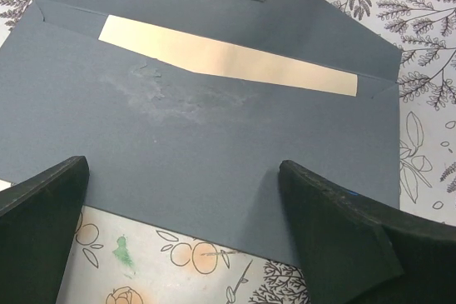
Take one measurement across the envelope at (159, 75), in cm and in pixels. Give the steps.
True size ≈ 22.0 cm
Edges: (13, 31), (398, 148)
Apparent size = √((398 - 13)² + (148 - 31)²) = 402 px
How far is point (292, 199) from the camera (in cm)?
13.2
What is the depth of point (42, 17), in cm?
19.4
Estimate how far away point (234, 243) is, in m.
0.140
